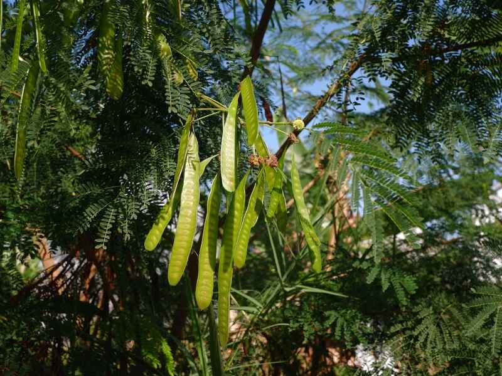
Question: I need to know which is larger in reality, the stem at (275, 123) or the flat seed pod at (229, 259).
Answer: the flat seed pod

